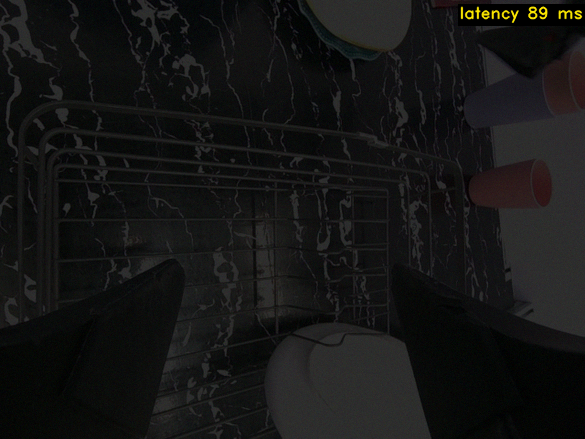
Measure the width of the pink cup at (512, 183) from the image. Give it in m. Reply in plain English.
From the image, the width of the pink cup at (512, 183) is estimated at 0.071 m.
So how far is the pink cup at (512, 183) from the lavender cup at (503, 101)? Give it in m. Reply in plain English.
The pink cup at (512, 183) and the lavender cup at (503, 101) are 0.131 m apart.
